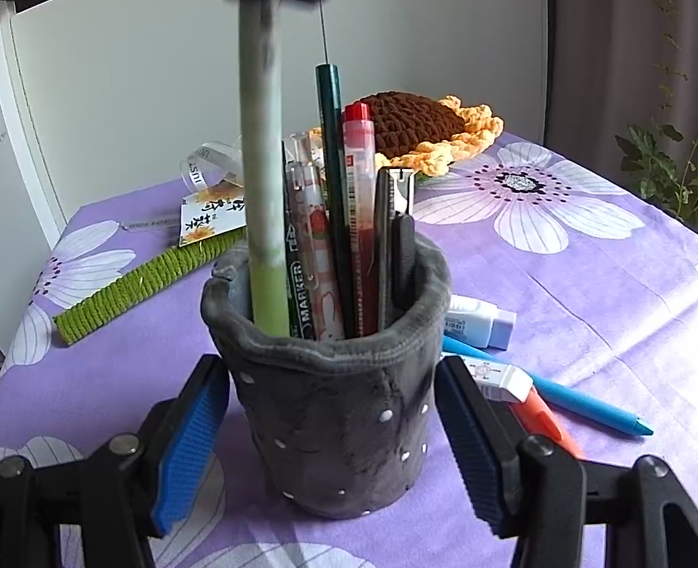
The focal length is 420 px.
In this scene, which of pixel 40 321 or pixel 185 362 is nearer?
pixel 185 362

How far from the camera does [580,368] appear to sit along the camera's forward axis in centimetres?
19.8

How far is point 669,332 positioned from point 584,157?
826 millimetres

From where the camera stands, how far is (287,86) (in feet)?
2.104

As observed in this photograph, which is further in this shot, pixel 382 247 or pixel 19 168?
pixel 19 168

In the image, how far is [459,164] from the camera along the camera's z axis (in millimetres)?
432

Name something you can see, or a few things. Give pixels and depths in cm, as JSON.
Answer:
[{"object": "blue pen", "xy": [592, 408], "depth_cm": 17.0}, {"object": "green marker", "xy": [298, 283], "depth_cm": 13.1}, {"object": "pale green pen", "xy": [265, 195], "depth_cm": 10.5}, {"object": "dark grey felt pen cup", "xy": [335, 398], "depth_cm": 9.9}, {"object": "purple flowered tabletop", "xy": [639, 303], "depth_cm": 23.0}]

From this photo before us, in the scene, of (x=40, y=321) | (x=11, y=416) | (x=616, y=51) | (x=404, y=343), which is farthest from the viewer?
(x=616, y=51)

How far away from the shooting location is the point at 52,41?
17.43 inches

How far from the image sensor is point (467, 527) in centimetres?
14.2

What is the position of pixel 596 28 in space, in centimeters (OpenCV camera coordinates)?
(55.8, -55.3, 66.8)

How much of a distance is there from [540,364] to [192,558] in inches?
7.61

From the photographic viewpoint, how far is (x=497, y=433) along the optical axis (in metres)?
0.083

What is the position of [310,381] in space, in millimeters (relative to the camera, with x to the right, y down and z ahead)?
(-9, 23, 95)

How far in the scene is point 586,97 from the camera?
78.4 centimetres

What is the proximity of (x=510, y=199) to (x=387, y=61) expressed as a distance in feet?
1.510

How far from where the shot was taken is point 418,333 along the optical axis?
0.099 meters

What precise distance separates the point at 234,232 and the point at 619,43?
0.873 m
